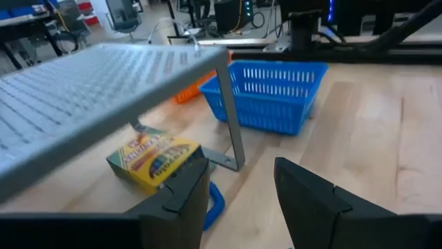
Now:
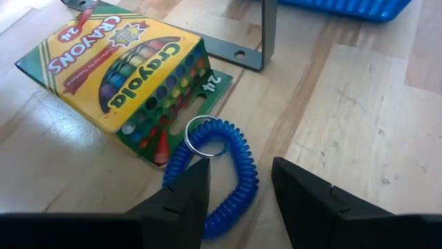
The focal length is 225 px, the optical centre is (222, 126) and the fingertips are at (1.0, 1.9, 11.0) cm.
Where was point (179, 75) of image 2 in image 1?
[188, 161]
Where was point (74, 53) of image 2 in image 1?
[137, 152]
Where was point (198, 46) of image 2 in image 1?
[198, 148]
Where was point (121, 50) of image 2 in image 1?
[160, 150]
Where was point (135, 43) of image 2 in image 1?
[167, 147]
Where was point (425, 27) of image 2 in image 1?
[314, 137]
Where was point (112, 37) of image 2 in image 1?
[156, 145]
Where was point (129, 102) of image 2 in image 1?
[163, 173]
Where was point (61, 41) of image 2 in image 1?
[130, 147]
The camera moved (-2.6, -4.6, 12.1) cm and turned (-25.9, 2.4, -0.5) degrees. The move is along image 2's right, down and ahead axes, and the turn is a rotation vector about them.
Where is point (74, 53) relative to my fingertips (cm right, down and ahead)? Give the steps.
Same point in image 1: (137, 152)
Lens distortion: small
With the camera's turn undone = (137, 152) rotated by (25.9, -2.4, 0.5) degrees = (121, 46)
Shift in x = 121 − 74 = 47 px
Pixels from centre = 121 − 222 = -101 px
Depth = (focal length × move right − pixels from centre × move ahead) / shift = (225 × (-2.6) − (-101) × 12.1) / 47 = (-585 − (-1222.1)) / 47 = 637.1 / 47 = 13.6 cm
Right of the camera = (x − centre x) × depth / focal length = (74 − 222) × 13.6 / 225 = -8.9 cm
Down from the camera = (y − centre y) × depth / focal length = (53 − 126) × 13.6 / 225 = -4.4 cm
From the fingertips = (right, down, depth) − fingertips = (-8.9, -4.4, 13.6) − (1.0, 1.9, 11.0) = (-9.9, -6.3, 2.6) cm
Between the fingers? no
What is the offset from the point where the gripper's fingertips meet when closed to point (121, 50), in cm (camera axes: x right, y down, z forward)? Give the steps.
Same point in image 1: (160, 150)
Lens distortion: small
With the camera's turn undone = (160, 150) rotated by (25.9, -2.4, 0.5) degrees = (146, 44)
Shift in x = 146 − 121 = 25 px
Pixels from centre = 146 − 222 = -76 px
Depth = (focal length × move right − pixels from centre × move ahead) / shift = (225 × (-2.6) − (-76) × 12.1) / 25 = (-585 − (-919.6)) / 25 = 334.6 / 25 = 13.4 cm
Right of the camera = (x − centre x) × depth / focal length = (121 − 222) × 13.4 / 225 = -6.0 cm
Down from the camera = (y − centre y) × depth / focal length = (50 − 126) × 13.4 / 225 = -4.5 cm
From the fingertips = (right, down, depth) − fingertips = (-6.0, -4.5, 13.4) − (1.0, 1.9, 11.0) = (-7.0, -6.4, 2.4) cm
Between the fingers? no
